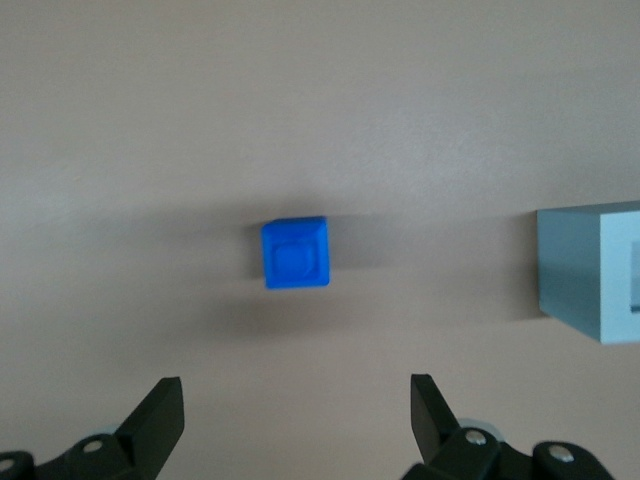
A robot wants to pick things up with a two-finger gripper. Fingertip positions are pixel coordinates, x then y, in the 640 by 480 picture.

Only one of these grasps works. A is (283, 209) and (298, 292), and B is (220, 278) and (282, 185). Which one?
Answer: A

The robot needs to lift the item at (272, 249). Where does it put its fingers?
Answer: [[254, 253], [341, 251]]

